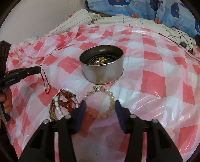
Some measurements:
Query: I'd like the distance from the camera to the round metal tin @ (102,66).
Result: 127 mm from the camera.
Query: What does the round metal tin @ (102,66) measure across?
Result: My estimate is 86 mm.
